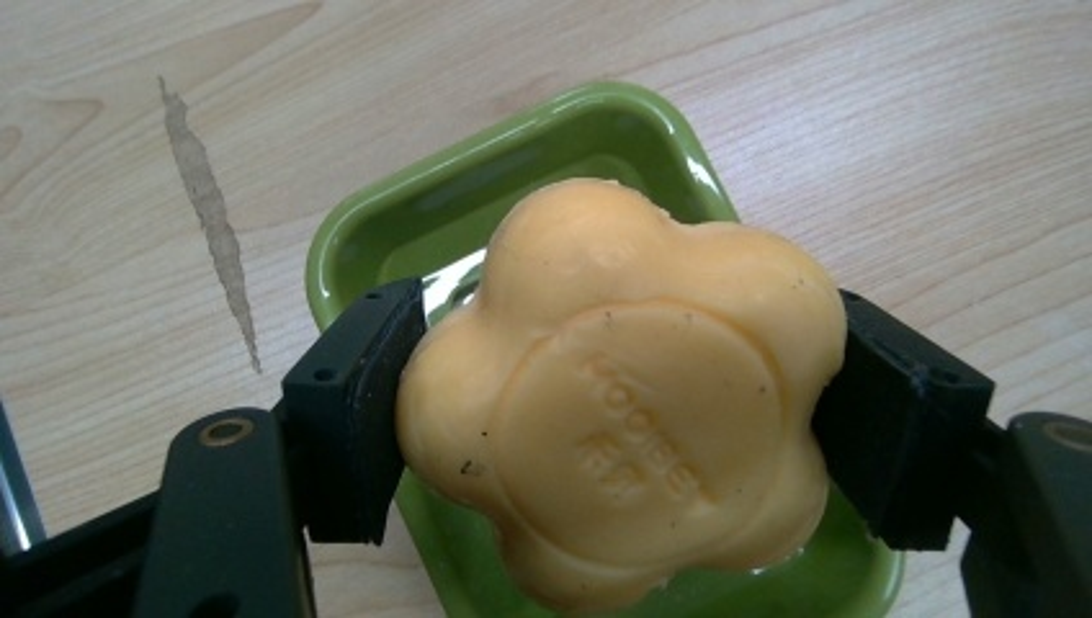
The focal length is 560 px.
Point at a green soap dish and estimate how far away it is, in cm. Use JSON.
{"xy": [410, 227], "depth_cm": 14.0}
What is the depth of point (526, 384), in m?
0.07
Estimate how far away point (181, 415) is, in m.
0.16
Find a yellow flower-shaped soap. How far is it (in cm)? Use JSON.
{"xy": [609, 392], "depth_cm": 6.5}
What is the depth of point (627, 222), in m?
0.07
